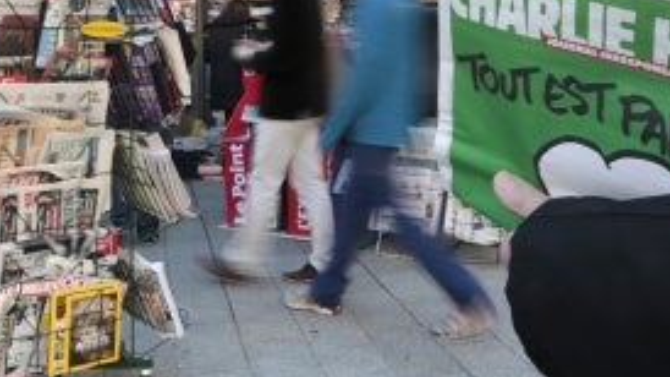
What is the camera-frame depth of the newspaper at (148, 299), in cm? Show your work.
Edges: (133, 251), (163, 338)
Actual size across the view ≈ 36.3 cm
Apparent size = sqrt((163 - 133)^2 + (338 - 251)^2) = 92 px
Focal length ≈ 1000 px
Depth = focal length * actual size / apparent size = 1000 * 36.3 / 92 = 394.6 cm
